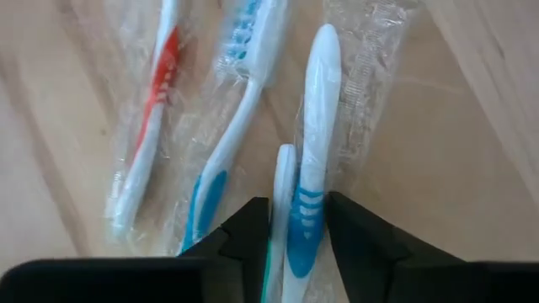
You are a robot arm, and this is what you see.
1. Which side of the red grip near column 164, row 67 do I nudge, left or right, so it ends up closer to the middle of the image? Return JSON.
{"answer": "left"}
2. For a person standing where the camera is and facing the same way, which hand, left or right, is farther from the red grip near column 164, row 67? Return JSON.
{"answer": "right"}
